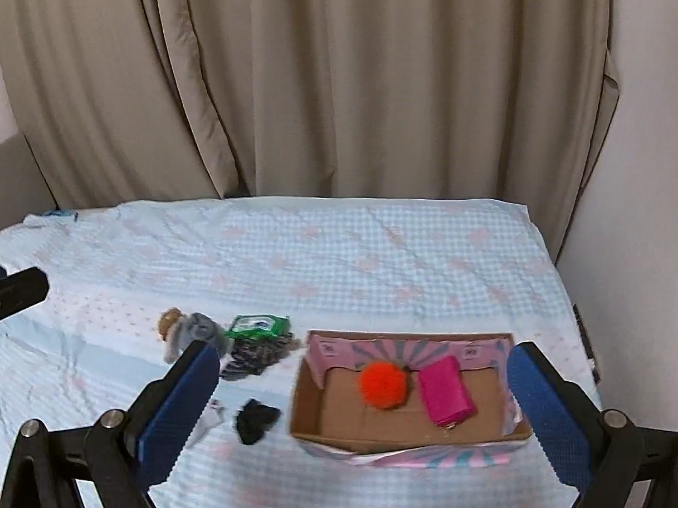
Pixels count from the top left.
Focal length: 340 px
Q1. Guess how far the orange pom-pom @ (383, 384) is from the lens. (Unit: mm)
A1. 461 millimetres

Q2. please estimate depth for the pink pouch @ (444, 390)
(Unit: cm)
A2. 44.8 centimetres

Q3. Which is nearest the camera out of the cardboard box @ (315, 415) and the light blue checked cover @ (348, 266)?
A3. the cardboard box

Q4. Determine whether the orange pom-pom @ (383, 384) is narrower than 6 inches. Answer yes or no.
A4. yes

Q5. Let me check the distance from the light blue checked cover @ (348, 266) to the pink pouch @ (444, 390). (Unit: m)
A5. 0.345 metres

